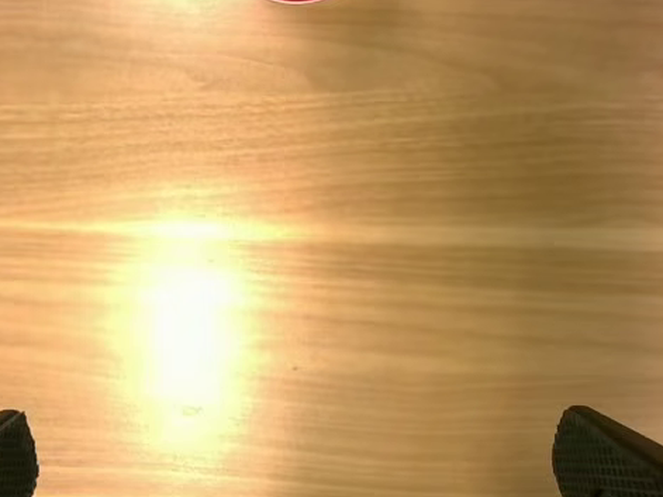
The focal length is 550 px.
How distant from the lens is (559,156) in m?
0.324

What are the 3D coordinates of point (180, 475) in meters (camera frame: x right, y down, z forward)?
(-0.094, 0.142, 0.335)

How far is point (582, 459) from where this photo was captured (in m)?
0.077

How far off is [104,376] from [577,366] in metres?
0.285

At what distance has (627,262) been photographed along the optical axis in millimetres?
331

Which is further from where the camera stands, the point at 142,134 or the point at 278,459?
the point at 278,459

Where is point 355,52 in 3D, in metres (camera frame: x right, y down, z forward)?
(0.013, -0.111, 0.315)

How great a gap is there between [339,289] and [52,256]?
6.86 inches

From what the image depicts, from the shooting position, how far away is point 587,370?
13.24 inches

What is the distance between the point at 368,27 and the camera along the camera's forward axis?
31.4 centimetres

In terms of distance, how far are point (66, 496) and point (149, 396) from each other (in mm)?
88

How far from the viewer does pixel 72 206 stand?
1.043 feet

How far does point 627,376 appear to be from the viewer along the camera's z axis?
0.337 m

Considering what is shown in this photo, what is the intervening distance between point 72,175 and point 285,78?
13.8 centimetres

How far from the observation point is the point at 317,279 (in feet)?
1.071

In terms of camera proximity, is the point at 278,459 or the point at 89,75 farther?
the point at 278,459

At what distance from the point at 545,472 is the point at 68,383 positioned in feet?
0.977

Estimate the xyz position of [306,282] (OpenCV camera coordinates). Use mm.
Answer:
(-15, 20, 326)

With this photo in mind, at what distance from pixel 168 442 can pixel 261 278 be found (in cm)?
11.9

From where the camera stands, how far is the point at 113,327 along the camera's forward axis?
32.5 centimetres
